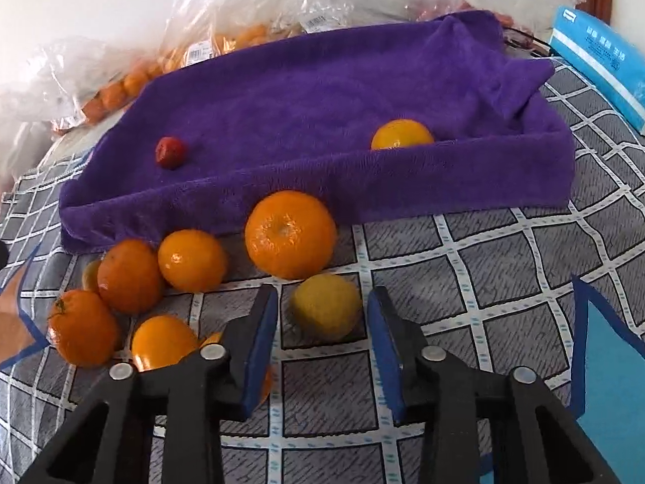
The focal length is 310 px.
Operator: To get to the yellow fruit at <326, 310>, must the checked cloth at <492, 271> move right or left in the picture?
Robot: Left.
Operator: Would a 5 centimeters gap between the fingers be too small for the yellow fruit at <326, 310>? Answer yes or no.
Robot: No.
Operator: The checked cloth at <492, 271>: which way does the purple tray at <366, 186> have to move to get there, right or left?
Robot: Right.
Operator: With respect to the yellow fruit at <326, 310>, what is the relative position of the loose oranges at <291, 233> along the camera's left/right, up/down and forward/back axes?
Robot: 1.4 centimeters left, 2.7 centimeters up, 1.7 centimeters forward.
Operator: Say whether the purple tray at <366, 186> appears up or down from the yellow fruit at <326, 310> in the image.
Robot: Up.
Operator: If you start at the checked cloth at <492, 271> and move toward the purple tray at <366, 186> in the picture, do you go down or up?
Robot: Up.
